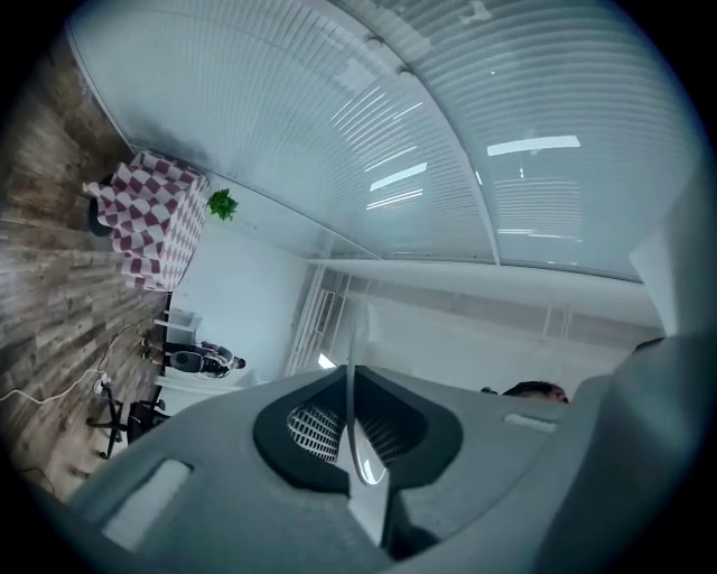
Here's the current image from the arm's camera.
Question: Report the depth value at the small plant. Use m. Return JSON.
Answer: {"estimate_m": 0.79}

